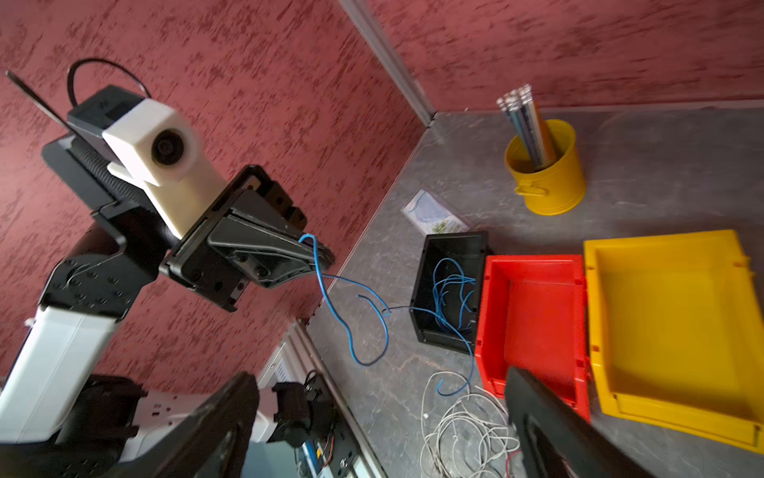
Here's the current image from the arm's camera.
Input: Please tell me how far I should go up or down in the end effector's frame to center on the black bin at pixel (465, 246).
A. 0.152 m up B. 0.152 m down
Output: B. 0.152 m down
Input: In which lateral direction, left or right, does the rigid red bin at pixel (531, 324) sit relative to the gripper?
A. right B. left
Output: A. right
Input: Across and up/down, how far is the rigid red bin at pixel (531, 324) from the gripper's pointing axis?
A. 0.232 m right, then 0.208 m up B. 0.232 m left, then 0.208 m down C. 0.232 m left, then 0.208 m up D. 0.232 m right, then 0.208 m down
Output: D. 0.232 m right, then 0.208 m down
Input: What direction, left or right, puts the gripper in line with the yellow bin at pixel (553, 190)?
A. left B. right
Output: B. right
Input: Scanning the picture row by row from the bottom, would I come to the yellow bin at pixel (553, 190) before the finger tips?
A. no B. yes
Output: A. no
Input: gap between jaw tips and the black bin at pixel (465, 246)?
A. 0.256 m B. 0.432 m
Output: B. 0.432 m
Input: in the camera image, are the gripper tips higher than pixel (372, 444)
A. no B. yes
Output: B. yes
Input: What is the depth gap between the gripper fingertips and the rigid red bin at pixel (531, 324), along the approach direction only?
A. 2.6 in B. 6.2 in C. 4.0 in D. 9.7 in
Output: D. 9.7 in
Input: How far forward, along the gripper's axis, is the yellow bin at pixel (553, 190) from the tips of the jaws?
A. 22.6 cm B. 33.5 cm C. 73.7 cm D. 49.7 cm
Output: B. 33.5 cm
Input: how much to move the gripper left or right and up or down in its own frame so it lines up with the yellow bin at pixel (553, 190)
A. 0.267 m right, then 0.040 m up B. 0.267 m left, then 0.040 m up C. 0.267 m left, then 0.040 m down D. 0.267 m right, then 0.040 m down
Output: D. 0.267 m right, then 0.040 m down
